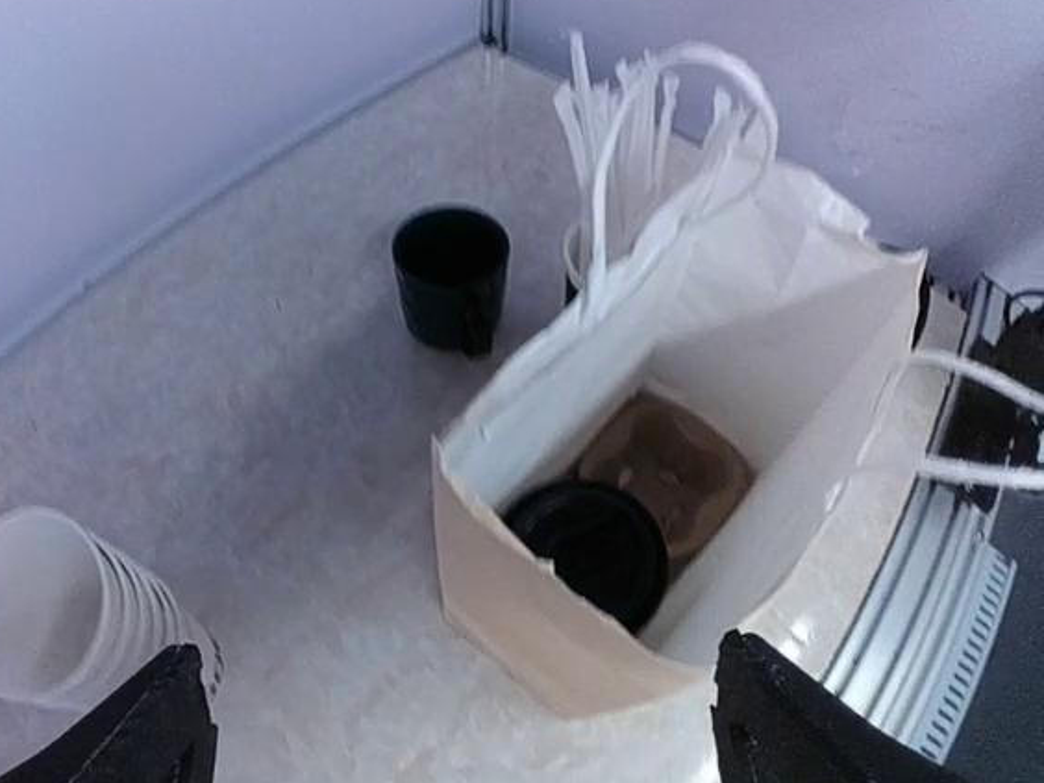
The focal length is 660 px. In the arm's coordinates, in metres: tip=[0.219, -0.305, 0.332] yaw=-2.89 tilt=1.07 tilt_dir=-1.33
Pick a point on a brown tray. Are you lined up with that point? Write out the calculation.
Brown tray: at (676, 465)
Going straight down, the gripper lands at: (457, 740)
Error right in the image ≈ 0.162 m
Error up in the image ≈ 0.182 m
Image right, in the arm's axes = (cos(yaw), sin(yaw)) = (cos(-2.89), sin(-2.89)) = (-0.969, -0.249)
Image up, in the arm's axes = (-sin(yaw), cos(yaw)) = (0.249, -0.969)
Move = error right × image right + error up × image up = 0.162 × (-0.969, -0.249) + 0.182 × (0.249, -0.969) = (-0.112, -0.217) m
New position = tip + move = (0.219, -0.305) + (-0.112, -0.217) = (0.107, -0.522) m
Distance to move = √((-0.112)² + (-0.217)²) = 0.244 m
Lined up (within 0.02 m)? 0.244 ≥ 0.02, so no
